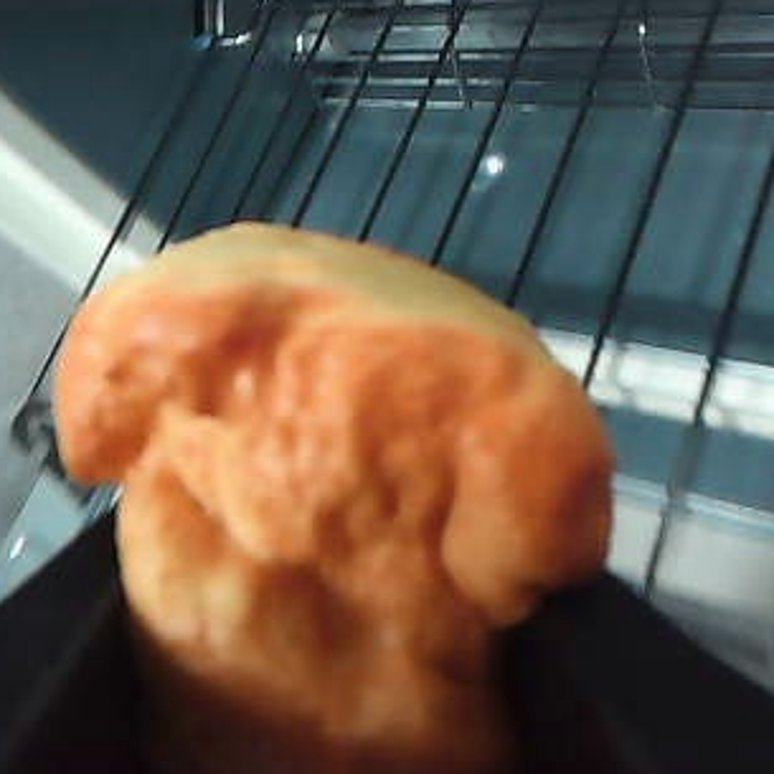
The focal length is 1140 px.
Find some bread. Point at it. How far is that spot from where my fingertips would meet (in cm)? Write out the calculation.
Where the fingertips would meet: at (321, 504), depth ≈ 12.3 cm
Bread: at (361, 468), depth ≈ 8.4 cm
Ahead = object depth - fingertip depth = 8.4 - 12.3 = -3.9 cm
Right of the fingertips ≈ 0.3 cm
Down from the fingertips ≈ -1.2 cm
Distance = √(ahead² + right² + down²) = √((-3.9)² + 0.3² + (-1.2)²) = 4.1 cm
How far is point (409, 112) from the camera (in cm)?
38.7
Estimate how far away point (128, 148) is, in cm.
35.1
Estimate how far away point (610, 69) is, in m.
0.343
